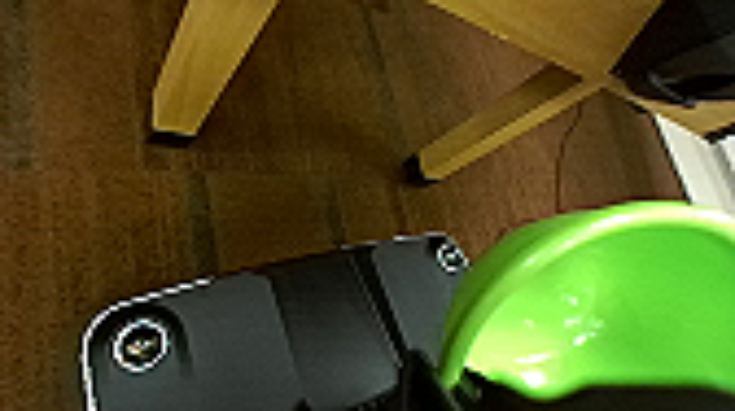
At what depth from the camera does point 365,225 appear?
41.79 inches

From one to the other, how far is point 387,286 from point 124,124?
0.599 m

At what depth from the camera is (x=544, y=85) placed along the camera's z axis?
0.859 meters

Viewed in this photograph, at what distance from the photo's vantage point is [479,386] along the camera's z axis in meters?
0.139

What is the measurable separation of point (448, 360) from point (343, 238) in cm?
86.7

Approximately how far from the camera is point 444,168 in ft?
3.652

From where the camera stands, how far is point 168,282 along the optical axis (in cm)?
74.0

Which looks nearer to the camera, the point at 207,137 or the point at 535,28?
the point at 535,28

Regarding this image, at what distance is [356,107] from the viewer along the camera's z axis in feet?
3.894

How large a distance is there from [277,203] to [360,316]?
38.4 centimetres

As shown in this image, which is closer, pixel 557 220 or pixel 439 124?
pixel 557 220

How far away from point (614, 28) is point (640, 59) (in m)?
0.048

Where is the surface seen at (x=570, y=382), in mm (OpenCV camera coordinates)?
(77, 67, 150)

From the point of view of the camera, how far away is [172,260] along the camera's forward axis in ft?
2.477

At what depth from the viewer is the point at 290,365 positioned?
531 millimetres

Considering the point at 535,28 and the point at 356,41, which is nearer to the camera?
the point at 535,28

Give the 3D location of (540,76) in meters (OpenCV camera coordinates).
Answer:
(0.379, -0.284, 0.867)
